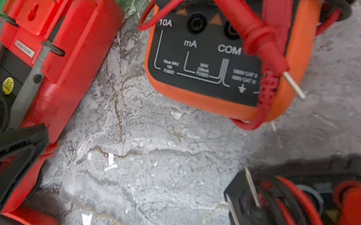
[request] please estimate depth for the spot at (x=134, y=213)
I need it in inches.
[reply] about 8.1 inches
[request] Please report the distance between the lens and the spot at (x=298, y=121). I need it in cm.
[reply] about 17.3 centimeters
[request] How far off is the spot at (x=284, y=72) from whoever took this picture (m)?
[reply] about 0.126 meters
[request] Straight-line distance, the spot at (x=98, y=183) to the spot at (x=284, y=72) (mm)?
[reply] about 152 millimeters
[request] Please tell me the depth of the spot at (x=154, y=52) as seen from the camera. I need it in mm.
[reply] about 163 millimeters
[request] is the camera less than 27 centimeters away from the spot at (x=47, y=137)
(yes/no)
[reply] yes
